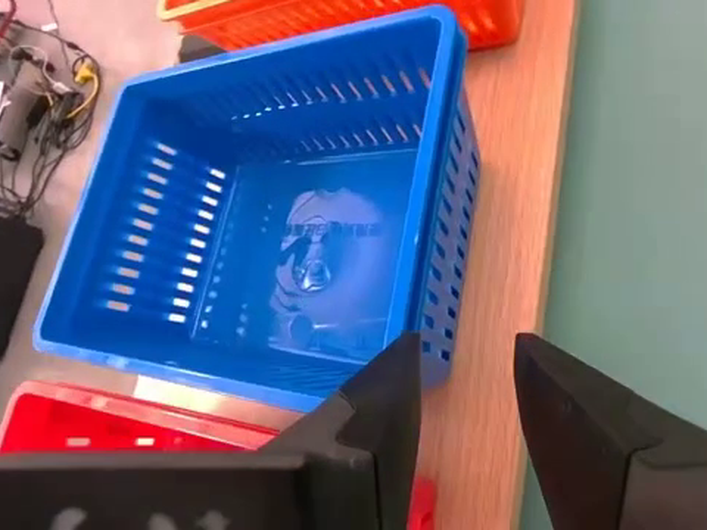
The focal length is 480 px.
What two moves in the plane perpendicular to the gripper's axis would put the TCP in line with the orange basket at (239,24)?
The gripper should go 10.0 centimetres left and 8.9 centimetres up.
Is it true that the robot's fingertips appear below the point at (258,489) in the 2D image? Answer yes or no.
No.
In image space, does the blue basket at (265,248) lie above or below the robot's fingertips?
In the photo, the blue basket at (265,248) is above the robot's fingertips.
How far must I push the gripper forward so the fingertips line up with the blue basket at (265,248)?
Approximately 13.7 centimetres.
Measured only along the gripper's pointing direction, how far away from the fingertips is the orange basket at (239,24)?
Something like 15.6 centimetres.
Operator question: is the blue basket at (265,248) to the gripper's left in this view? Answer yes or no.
yes
